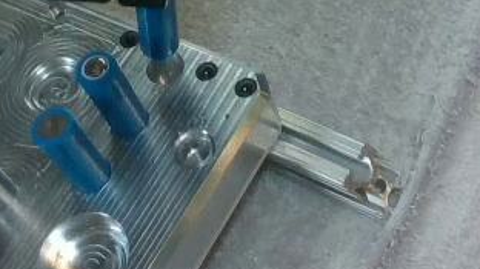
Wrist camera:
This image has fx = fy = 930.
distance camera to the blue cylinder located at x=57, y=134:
380 mm
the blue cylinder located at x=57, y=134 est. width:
17 mm
